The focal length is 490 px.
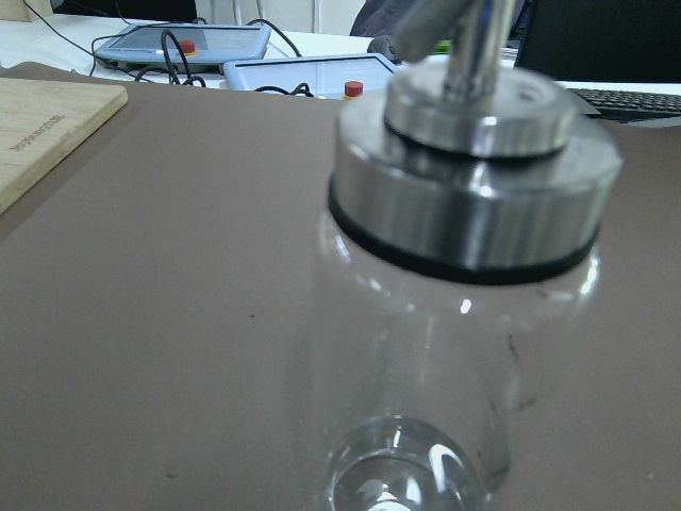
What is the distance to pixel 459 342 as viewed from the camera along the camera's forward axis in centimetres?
22.9

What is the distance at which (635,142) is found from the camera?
1.606ft

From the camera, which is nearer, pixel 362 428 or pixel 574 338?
pixel 362 428

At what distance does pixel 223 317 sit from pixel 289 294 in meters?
0.04

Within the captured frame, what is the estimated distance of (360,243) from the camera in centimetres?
9.3

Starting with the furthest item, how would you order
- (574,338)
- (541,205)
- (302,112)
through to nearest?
(302,112) → (574,338) → (541,205)

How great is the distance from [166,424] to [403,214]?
0.599ft

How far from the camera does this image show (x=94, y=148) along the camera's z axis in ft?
1.39

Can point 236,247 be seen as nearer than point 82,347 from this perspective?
No

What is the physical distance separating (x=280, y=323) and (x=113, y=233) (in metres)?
0.14

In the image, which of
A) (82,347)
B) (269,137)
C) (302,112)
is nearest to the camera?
(82,347)

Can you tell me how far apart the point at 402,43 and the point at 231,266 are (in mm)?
244

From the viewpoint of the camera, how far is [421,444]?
0.21m

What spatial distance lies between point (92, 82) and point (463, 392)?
51.4 cm

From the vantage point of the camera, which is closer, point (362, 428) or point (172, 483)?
point (172, 483)

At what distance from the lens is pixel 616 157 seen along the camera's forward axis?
0.44 meters

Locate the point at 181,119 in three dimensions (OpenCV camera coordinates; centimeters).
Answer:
(-15.6, -13.1, 48.0)

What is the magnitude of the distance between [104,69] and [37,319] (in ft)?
2.47

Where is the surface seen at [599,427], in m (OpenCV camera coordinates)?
(0.121, 0.081, 0.230)

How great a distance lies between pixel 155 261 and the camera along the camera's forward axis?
0.31 metres

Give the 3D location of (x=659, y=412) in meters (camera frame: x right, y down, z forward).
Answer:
(0.154, 0.077, 0.238)

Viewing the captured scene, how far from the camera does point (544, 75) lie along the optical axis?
539mm

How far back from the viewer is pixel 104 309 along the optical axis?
274 millimetres
